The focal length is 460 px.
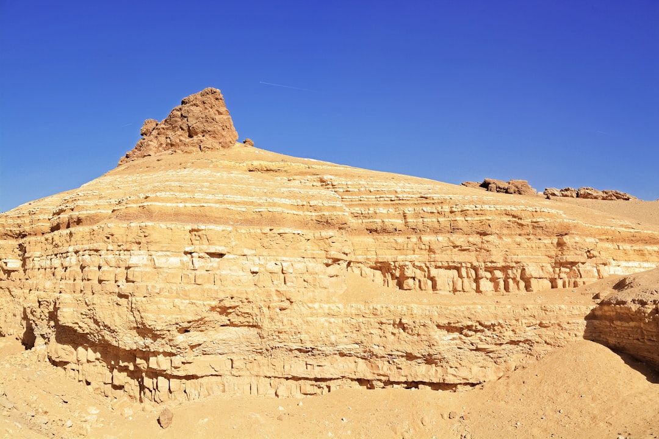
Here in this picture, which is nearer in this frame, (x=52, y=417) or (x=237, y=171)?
(x=52, y=417)

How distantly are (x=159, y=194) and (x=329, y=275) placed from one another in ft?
23.0

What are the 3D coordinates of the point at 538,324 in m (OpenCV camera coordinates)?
(7.88, 3.95, 17.42)

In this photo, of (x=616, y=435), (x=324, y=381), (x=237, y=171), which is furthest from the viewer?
(x=237, y=171)

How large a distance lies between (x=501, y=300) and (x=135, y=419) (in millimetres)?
13746

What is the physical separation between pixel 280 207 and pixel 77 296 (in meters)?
7.77

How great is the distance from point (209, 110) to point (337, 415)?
16.3 m

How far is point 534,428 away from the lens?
48.3 ft

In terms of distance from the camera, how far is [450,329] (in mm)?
17031

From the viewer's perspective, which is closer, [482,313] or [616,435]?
[616,435]

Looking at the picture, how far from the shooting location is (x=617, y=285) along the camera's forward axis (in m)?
18.2

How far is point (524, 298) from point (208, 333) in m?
12.0

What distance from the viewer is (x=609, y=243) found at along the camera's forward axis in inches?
830

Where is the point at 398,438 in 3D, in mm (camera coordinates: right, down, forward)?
(2250, 7126, 15008)

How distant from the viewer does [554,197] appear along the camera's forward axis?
4006 centimetres

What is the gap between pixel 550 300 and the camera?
1792cm

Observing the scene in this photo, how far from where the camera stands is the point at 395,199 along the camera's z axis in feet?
64.9

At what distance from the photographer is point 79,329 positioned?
15.9 meters

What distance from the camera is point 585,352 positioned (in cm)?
1680

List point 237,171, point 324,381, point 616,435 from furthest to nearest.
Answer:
point 237,171
point 324,381
point 616,435

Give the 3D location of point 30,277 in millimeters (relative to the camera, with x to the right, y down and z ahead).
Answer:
(-12875, 2481, 19875)

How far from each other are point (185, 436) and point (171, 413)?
998mm

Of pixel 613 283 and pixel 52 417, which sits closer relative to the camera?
pixel 52 417
